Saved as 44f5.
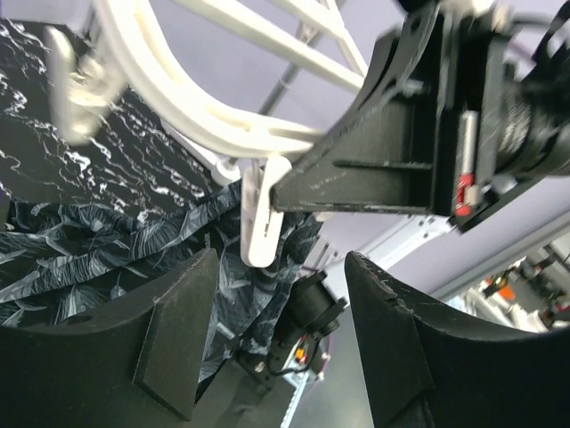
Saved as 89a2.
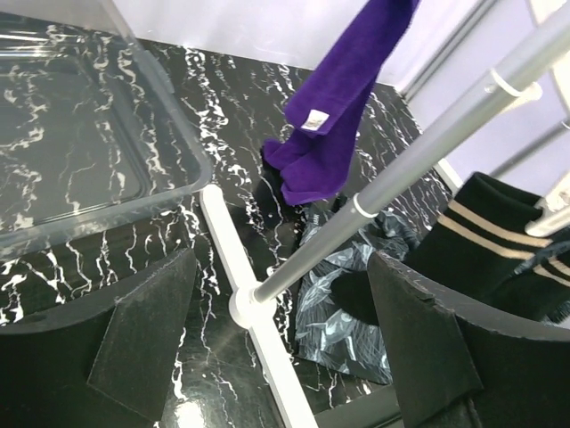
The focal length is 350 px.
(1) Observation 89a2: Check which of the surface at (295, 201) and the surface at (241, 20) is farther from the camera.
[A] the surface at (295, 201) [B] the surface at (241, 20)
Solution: B
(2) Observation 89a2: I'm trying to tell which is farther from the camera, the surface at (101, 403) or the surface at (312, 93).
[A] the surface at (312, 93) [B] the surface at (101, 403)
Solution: A
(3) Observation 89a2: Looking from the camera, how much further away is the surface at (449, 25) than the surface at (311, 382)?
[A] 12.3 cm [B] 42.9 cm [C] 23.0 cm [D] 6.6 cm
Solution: B
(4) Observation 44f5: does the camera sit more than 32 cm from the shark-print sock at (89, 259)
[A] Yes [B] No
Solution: A
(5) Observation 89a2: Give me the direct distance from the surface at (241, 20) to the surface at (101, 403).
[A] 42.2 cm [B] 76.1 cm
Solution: B
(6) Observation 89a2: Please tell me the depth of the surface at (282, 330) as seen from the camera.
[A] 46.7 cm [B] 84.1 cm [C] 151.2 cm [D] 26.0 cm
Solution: A
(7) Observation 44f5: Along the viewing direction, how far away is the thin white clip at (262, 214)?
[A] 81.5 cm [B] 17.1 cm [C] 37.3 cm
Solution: B
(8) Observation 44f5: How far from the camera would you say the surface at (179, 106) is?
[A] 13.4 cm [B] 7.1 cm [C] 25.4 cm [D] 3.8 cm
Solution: A
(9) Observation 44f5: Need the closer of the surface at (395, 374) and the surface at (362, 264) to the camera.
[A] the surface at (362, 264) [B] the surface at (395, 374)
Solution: B
